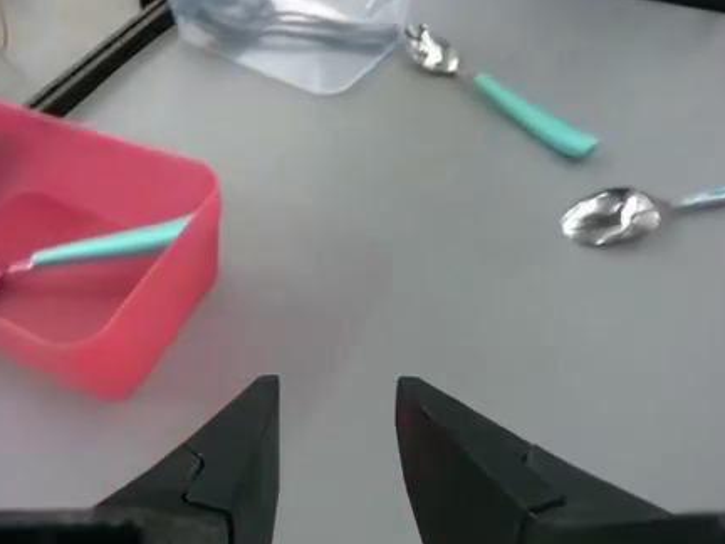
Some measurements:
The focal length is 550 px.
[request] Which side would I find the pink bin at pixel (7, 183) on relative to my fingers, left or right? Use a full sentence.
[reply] The pink bin at pixel (7, 183) lies to the gripper's left.
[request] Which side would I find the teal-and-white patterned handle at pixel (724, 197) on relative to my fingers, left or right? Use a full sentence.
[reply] The teal-and-white patterned handle at pixel (724, 197) lies to the gripper's right.
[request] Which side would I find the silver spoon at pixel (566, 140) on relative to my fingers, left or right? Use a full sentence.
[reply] The silver spoon at pixel (566, 140) lies to the gripper's right.
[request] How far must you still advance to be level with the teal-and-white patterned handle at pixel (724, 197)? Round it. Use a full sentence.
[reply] The gripper's remaining advance to be level with the teal-and-white patterned handle at pixel (724, 197) is 26 cm.
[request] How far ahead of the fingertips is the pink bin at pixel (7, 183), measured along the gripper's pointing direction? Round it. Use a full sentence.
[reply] The along-axis distance from the fingertips to the pink bin at pixel (7, 183) works out to 28 cm.
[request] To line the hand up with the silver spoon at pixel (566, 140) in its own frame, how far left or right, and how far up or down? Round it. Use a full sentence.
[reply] The sideways and vertical offset from the gripper's axis to the silver spoon at pixel (566, 140) is 18 cm to the right and 3 cm up.
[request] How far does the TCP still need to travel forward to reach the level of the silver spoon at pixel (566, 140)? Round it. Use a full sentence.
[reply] Moving straight along its axis, the tool tip reaches the level of the silver spoon at pixel (566, 140) after 30 cm.
